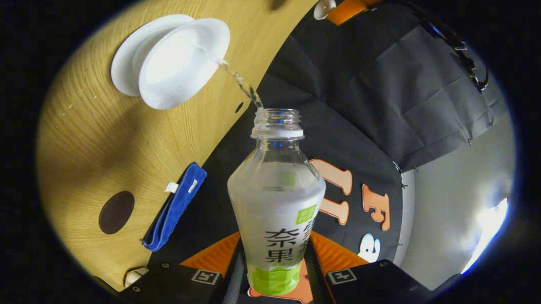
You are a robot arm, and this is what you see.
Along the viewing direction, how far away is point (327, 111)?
Around 891mm.
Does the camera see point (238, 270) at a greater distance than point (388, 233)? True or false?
False.
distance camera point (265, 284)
Around 103mm.
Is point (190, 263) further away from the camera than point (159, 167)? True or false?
False.
